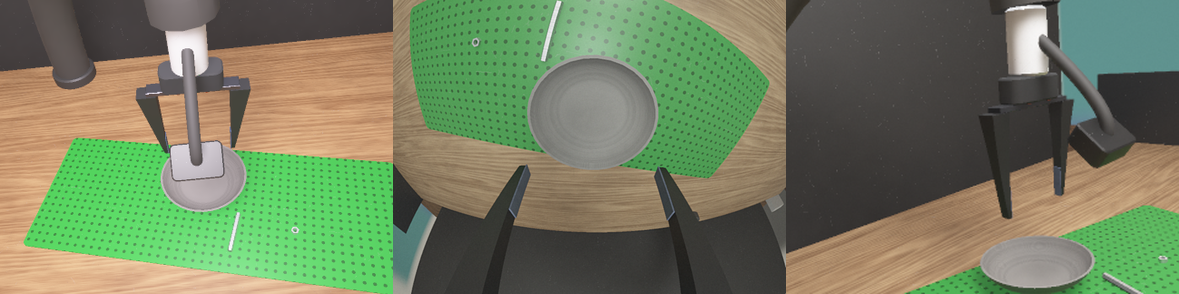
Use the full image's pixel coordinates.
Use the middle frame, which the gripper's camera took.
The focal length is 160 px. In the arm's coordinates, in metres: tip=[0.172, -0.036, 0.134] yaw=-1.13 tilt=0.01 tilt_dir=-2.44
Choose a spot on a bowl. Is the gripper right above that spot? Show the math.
Bowl: pixel (593, 112)
Spot straight below the gripper: (593, 110)
Error right in the image ≈ 0.000 m
Error up in the image ≈ -0.001 m
Image right, in the arm's axes = (cos(yaw), sin(yaw)) = (cos(-1.13), sin(-1.13)) = (0.427, -0.904)
Image up, in the arm's axes = (-sin(yaw), cos(yaw)) = (0.904, 0.427)
Move = error right × image right + error up × image up = 0.000 × (0.427, -0.904) + (-0.001) × (0.904, 0.427) = (-0.001, 0.000) m
Target = tip + move = (0.172, -0.036) + (-0.001, 0.000) = (0.171, -0.036) m
Length of the move = √((-0.001)² + 0.000²) = 0.001 m
Lined up (within 0.02 m)? 0.001 < 0.02, so yes
